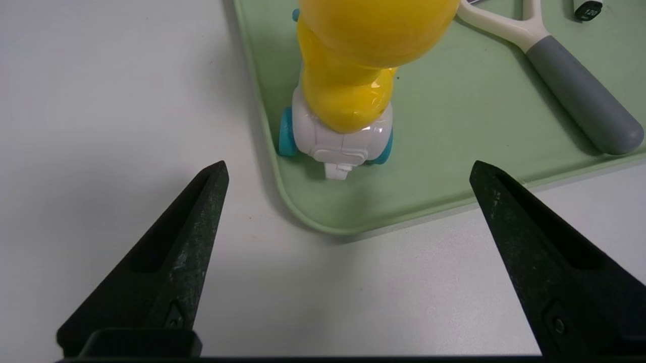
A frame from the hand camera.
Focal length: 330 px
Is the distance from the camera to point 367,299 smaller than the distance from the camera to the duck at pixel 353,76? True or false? False
